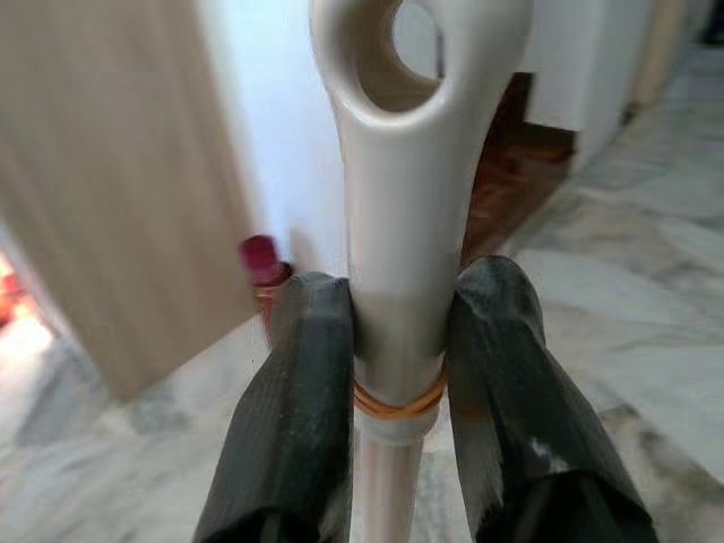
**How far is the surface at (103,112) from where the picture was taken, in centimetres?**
Around 83.6 centimetres.

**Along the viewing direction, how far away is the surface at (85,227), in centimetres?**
Around 87.3 centimetres.

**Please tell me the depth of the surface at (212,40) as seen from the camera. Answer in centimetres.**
That's 90.6 centimetres.

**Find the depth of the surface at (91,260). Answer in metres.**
Its depth is about 0.898 metres.

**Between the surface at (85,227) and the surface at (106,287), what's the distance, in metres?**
About 0.133 metres apart.

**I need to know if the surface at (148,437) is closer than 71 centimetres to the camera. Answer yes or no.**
no

